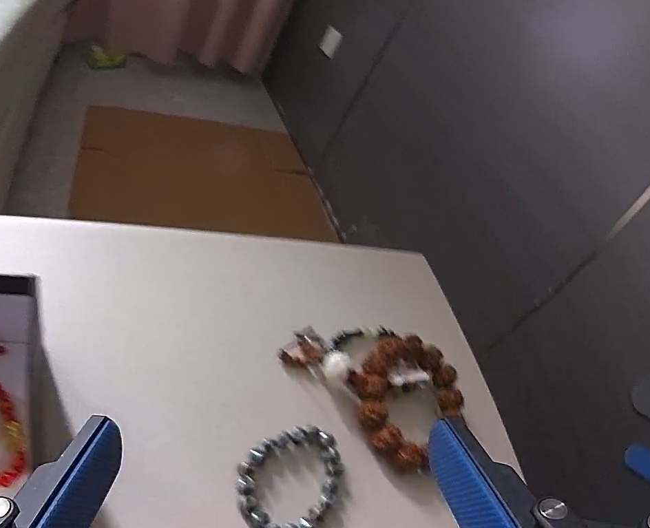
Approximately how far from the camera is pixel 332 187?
116.8 cm

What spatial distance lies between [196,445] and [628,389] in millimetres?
579

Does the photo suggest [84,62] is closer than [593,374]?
No

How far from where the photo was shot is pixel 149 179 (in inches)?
37.88

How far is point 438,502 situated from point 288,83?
146.8 centimetres

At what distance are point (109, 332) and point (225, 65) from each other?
168.7cm

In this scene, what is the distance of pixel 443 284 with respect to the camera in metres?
0.809

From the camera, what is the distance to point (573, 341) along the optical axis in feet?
1.847

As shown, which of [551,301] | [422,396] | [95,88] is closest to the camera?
[422,396]

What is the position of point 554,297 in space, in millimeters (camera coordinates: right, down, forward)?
(366, 44, 601)

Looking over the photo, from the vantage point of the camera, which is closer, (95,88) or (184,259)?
(184,259)

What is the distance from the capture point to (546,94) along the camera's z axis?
2.021 feet

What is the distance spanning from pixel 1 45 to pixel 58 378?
538 mm

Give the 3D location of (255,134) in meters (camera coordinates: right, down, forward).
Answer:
(-0.215, -0.421, 1.316)

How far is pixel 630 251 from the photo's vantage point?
1.625 ft

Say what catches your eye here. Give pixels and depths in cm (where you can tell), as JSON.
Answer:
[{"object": "dark wardrobe wall", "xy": [545, 100], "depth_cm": 61.8}, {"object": "brown bead bracelet", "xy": [407, 396]}, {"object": "grey-blue bead bracelet", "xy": [290, 485]}, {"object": "white table", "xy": [201, 292], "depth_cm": 26.2}]

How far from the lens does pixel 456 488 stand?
0.087 metres

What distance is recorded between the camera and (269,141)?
52.12 inches
